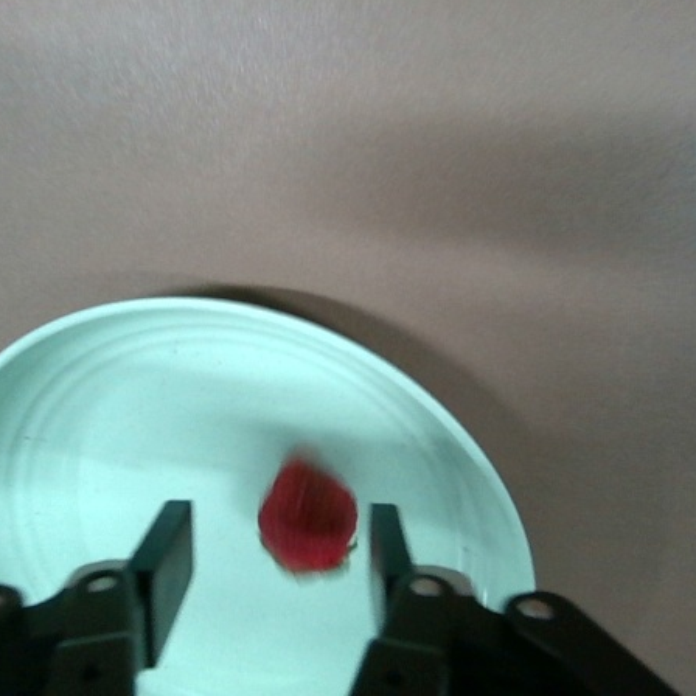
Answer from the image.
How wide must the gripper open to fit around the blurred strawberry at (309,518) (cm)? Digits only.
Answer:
2.7
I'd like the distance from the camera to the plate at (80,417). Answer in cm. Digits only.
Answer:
20.2
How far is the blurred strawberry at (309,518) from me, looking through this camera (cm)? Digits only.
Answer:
15.9
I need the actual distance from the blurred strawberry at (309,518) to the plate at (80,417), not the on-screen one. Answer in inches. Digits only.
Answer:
3.6
